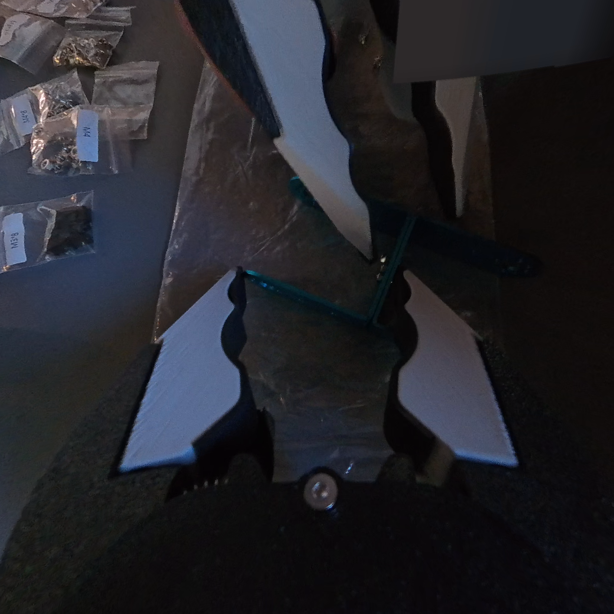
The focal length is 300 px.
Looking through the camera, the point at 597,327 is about 13.9 cm away.
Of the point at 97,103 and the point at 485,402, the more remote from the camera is the point at 97,103.
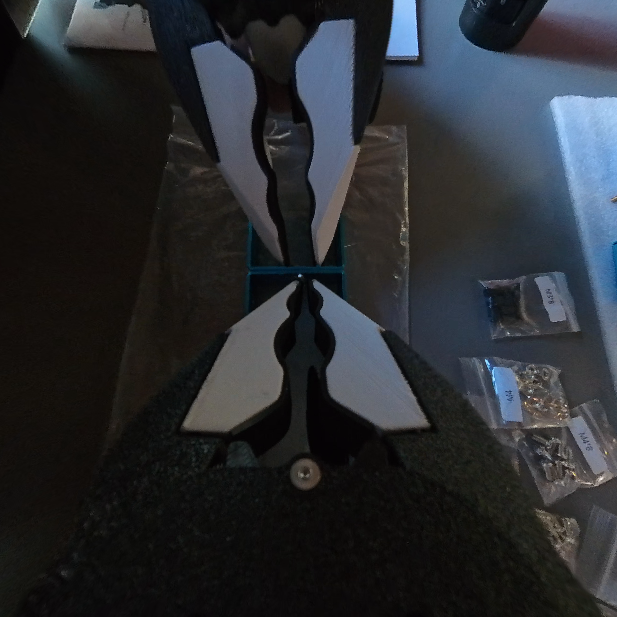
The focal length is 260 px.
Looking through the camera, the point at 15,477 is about 14.5 cm away.
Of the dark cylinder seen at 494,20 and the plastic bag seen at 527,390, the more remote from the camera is the dark cylinder.
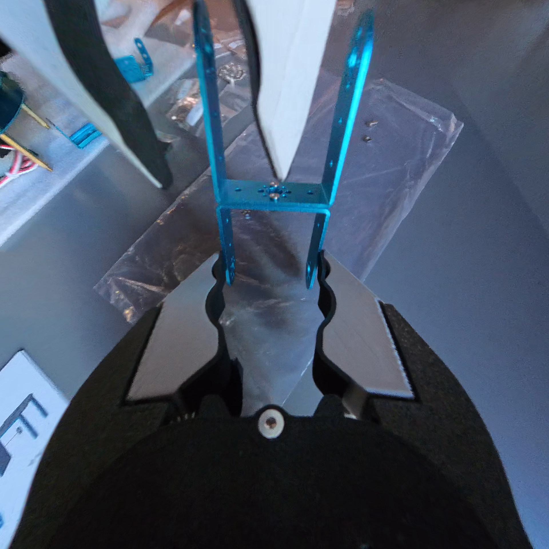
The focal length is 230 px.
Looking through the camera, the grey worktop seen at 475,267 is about 16.1 cm away.
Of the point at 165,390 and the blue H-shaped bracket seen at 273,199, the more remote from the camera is the blue H-shaped bracket seen at 273,199.
